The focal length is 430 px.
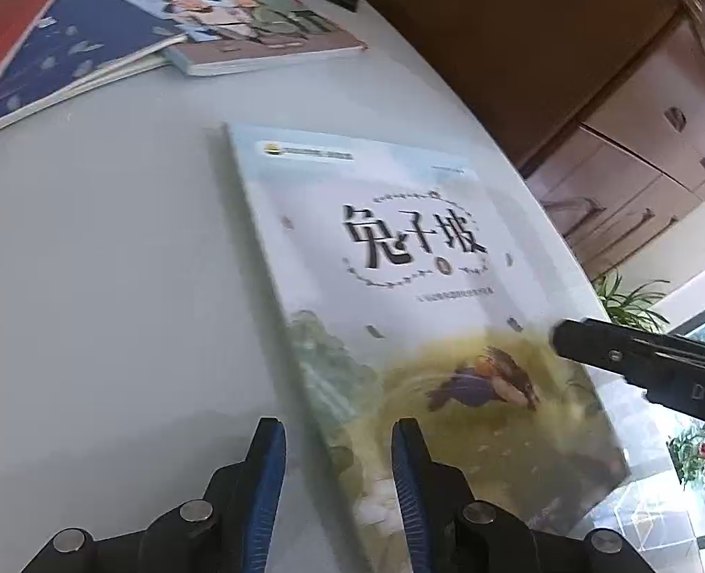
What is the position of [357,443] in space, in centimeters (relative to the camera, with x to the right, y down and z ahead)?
(0.2, 5.1, 13.4)

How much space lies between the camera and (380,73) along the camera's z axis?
11.94 inches

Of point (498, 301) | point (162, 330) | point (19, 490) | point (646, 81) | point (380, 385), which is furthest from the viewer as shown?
point (646, 81)

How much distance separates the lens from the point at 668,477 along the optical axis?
22.6 cm

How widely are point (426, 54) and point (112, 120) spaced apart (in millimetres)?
351

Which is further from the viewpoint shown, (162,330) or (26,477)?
(162,330)

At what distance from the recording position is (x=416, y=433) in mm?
104

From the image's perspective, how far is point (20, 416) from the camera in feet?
0.291

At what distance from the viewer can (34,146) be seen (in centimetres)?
13.3

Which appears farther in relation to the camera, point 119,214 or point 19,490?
point 119,214

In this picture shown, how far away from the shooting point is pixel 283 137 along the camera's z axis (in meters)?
0.202

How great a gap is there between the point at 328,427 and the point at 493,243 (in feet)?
0.519

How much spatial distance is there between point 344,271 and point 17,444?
0.133 meters

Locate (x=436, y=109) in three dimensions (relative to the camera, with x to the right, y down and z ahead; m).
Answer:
(0.066, -0.139, 0.313)

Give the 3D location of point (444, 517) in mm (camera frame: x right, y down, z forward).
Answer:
(19, 45, 75)

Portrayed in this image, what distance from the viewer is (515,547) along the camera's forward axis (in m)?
0.062

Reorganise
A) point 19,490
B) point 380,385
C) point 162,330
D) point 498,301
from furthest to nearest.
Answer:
point 498,301, point 380,385, point 162,330, point 19,490

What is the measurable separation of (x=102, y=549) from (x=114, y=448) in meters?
0.041

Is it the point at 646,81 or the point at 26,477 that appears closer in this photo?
the point at 26,477

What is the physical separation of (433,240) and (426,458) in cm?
13.6

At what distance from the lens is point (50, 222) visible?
0.402 feet

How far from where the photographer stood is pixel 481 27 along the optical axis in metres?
0.346

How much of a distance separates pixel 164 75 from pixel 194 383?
0.542ft
